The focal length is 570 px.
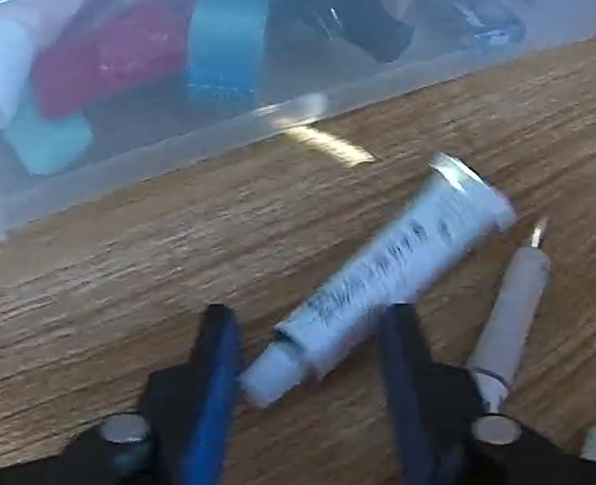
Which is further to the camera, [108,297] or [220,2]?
[108,297]

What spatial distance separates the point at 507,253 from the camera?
0.150 m

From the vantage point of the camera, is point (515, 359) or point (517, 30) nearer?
point (515, 359)

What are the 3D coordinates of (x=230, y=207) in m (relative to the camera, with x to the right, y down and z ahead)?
(-0.018, -0.009, 0.151)

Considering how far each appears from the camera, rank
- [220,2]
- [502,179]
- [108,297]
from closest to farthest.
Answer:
[220,2], [108,297], [502,179]

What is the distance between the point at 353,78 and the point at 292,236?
0.049m

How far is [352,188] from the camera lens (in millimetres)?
157

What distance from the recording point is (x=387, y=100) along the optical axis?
175 millimetres

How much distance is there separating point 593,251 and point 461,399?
89 millimetres

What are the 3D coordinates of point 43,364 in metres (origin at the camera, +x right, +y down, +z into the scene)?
(-0.061, 0.030, 0.124)

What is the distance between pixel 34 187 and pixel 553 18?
0.580ft

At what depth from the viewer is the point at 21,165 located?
0.397ft

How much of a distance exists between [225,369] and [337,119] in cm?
9.4

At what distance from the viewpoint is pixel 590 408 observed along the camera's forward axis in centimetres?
12.7

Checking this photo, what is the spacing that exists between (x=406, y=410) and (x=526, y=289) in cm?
5.7

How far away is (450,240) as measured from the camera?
0.131m

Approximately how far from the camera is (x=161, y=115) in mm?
132

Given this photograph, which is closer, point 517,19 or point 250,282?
point 250,282

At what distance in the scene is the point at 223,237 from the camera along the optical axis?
0.146 m

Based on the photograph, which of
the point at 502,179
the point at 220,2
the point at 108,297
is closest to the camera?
the point at 220,2

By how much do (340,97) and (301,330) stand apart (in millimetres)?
75

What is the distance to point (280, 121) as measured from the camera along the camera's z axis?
6.26 inches

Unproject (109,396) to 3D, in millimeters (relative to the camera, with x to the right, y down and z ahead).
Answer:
(-43, 36, 123)
